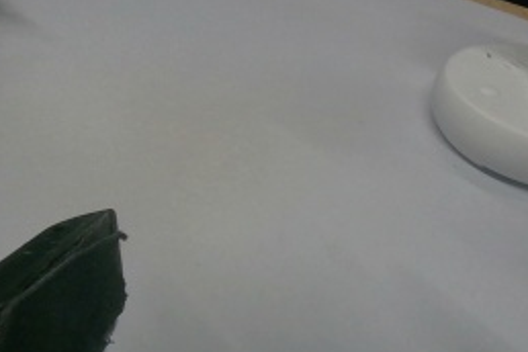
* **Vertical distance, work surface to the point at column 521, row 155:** 2.0 cm
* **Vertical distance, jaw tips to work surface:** 5.6 cm
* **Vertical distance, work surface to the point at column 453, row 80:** 2.9 cm
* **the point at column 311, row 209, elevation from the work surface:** 0.0 cm
